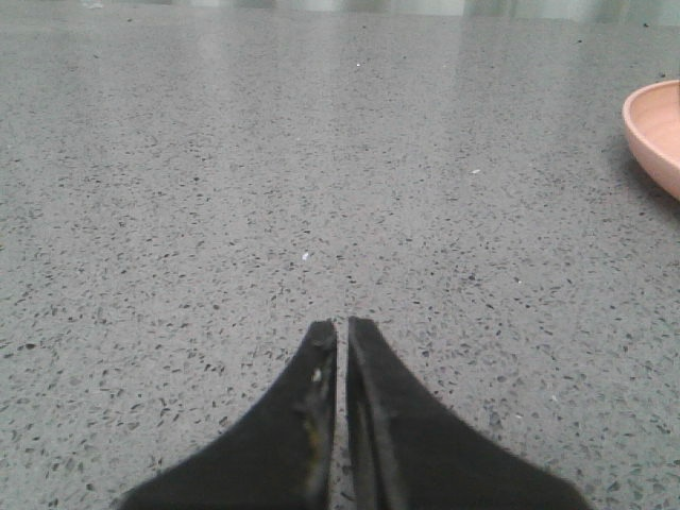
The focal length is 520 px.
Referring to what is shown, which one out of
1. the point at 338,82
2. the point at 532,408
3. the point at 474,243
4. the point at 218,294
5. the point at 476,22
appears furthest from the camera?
the point at 476,22

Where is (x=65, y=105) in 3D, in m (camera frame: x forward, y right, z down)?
(0.363, -0.189, -0.088)

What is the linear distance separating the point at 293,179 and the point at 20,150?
0.528 feet

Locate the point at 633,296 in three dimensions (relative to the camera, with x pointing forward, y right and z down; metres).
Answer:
(0.206, 0.114, 0.025)

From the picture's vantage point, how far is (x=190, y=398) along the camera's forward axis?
0.163 meters

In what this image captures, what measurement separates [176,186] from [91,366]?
0.120 metres

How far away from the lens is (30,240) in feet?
0.755

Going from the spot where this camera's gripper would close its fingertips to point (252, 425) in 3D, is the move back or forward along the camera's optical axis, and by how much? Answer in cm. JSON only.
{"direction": "back", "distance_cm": 4.5}

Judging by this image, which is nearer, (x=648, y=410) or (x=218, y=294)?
(x=648, y=410)

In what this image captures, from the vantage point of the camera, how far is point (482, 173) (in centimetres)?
28.9

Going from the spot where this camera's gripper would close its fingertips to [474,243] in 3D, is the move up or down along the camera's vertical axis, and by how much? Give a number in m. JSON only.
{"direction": "up", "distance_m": 0.029}

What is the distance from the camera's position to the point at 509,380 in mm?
171

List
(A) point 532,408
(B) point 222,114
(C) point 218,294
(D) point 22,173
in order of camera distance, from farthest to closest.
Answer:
(B) point 222,114
(D) point 22,173
(C) point 218,294
(A) point 532,408

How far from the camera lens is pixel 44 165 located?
289 mm

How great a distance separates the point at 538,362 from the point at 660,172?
0.131 m

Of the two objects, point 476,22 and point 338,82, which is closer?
point 338,82

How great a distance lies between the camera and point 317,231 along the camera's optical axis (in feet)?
0.788

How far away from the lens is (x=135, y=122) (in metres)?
0.340

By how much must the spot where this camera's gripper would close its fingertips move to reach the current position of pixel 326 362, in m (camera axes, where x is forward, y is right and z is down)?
(-0.025, -0.002, -0.011)

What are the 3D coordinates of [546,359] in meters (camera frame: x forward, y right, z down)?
(0.179, 0.070, 0.043)

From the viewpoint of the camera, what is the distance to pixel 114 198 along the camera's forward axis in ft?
0.856

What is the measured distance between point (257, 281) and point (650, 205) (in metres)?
0.198

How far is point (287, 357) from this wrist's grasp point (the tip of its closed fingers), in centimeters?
6.4

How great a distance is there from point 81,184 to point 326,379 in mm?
233

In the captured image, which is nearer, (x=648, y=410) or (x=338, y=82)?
(x=648, y=410)

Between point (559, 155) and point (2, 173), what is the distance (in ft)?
1.014

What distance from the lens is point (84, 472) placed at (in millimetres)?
143
